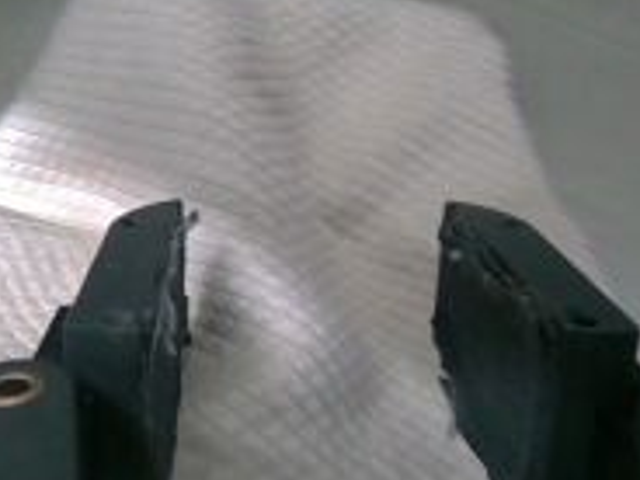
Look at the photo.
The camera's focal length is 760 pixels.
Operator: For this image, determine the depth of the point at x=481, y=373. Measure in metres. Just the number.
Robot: 0.082
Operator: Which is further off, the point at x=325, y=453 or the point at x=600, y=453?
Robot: point at x=325, y=453
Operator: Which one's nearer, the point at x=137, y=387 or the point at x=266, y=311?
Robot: point at x=137, y=387
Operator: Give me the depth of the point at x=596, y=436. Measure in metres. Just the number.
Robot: 0.071
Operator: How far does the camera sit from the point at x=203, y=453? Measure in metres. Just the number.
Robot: 0.092
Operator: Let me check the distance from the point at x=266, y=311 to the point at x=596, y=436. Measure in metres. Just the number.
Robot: 0.044
